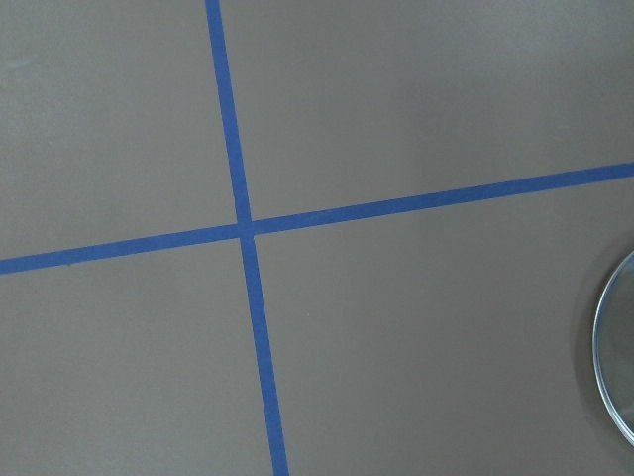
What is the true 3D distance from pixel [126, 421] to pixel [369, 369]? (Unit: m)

0.168 m

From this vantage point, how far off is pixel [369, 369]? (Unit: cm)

31.3 cm

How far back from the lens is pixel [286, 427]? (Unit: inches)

12.2 in

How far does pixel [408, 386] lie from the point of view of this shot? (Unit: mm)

312 mm

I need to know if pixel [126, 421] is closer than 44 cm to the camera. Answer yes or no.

Yes

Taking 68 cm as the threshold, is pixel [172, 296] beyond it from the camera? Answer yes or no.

No

